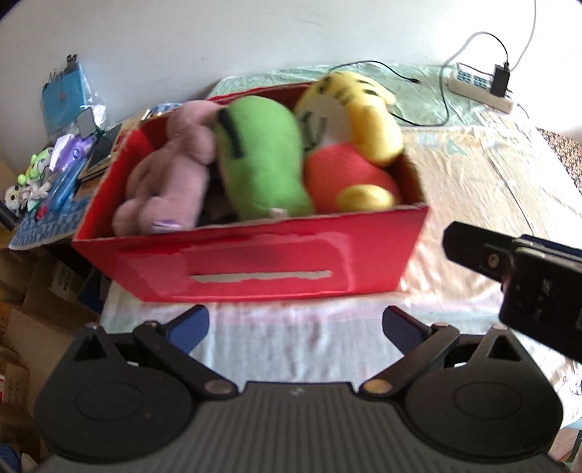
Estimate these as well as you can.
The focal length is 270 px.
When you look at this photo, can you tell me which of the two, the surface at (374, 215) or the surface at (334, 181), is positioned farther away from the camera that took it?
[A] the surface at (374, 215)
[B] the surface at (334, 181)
[B] the surface at (334, 181)
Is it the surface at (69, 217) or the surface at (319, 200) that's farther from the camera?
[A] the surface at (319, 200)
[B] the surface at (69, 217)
[B] the surface at (69, 217)
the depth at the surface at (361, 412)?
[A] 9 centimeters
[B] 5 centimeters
[B] 5 centimeters
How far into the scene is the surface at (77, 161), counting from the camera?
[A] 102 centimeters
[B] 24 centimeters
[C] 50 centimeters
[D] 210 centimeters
[C] 50 centimeters
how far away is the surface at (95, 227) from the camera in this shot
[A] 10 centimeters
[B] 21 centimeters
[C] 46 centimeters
[B] 21 centimeters
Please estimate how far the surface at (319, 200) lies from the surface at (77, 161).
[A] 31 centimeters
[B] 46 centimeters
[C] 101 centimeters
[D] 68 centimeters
[D] 68 centimeters
